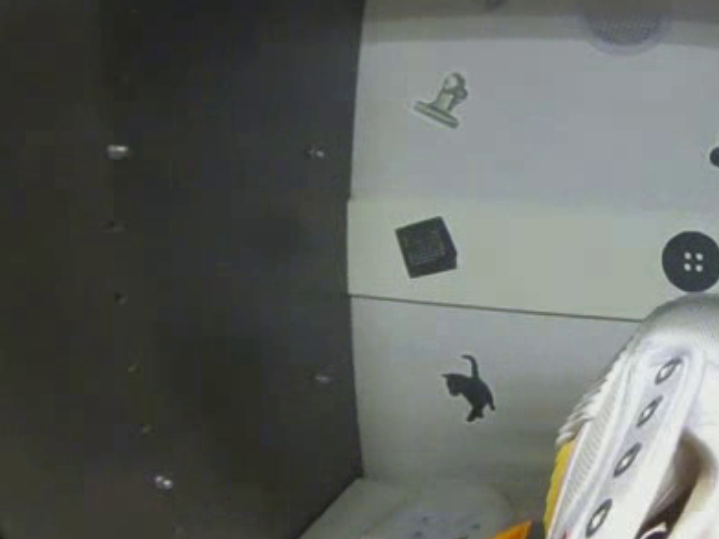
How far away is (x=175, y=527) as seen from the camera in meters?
0.25

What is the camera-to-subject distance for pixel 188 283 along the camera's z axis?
10.74 inches

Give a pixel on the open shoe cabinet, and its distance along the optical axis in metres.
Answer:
(206, 208), 0.281 metres

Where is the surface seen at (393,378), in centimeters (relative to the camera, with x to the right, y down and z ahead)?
(2.2, 8.8, 42.3)

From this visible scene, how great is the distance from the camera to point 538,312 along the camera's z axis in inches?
14.50

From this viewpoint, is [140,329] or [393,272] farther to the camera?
[393,272]

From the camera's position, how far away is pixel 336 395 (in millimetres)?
411

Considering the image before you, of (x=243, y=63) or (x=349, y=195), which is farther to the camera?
(x=349, y=195)

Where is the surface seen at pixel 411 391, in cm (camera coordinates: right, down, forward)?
(3.4, 9.8, 41.9)

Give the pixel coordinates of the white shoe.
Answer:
[705, 464]

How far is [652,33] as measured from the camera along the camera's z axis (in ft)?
1.03

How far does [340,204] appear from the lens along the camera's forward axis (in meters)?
0.40

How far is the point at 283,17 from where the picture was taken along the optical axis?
30.9 centimetres

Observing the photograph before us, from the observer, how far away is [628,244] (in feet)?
1.10

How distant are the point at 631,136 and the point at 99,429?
0.33 metres

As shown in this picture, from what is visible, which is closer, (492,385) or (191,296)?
(191,296)

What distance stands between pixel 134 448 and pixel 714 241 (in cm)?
33.7

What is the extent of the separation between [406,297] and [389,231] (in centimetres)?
5.2

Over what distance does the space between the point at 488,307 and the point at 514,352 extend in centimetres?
3.9
